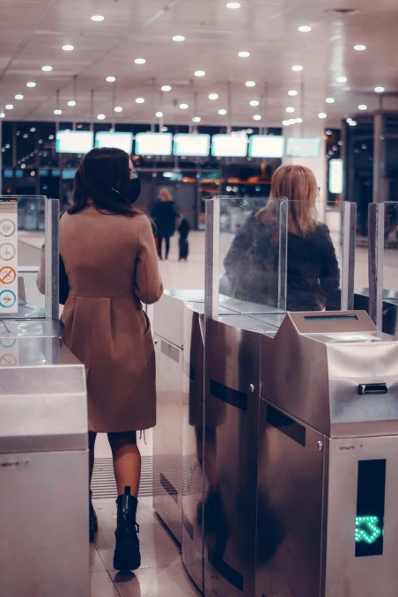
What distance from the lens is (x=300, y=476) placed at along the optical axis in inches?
94.0

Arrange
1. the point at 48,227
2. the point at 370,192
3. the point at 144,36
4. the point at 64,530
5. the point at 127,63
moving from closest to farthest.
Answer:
1. the point at 64,530
2. the point at 48,227
3. the point at 144,36
4. the point at 127,63
5. the point at 370,192

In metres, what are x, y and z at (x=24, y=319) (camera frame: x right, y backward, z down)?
(-0.62, -3.11, 0.07)

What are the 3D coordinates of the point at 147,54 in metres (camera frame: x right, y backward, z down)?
(-0.72, -12.36, -3.41)

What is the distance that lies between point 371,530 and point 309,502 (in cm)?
18

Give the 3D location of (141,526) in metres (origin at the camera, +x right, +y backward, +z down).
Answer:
(-0.26, -3.91, 1.02)

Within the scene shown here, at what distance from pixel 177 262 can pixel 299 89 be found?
4.46 metres

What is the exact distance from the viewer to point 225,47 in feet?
38.5

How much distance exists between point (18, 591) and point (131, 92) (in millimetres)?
15311

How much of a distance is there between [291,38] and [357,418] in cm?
944

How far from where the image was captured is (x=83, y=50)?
12.1m

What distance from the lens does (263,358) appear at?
266 centimetres

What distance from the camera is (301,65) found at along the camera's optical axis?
13.2m

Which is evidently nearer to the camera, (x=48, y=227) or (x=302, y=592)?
(x=302, y=592)

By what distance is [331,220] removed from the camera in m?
3.14

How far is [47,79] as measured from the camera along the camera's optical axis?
15.2 metres

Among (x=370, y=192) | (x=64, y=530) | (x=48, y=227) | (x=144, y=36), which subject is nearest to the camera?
(x=64, y=530)

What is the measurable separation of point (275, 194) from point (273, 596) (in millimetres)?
1617

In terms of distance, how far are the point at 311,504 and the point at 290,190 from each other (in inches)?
60.9

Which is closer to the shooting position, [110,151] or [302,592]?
[302,592]

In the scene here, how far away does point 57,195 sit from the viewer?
917 inches

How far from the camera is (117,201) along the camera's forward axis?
3.26 meters

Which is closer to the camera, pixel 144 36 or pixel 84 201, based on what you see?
pixel 84 201
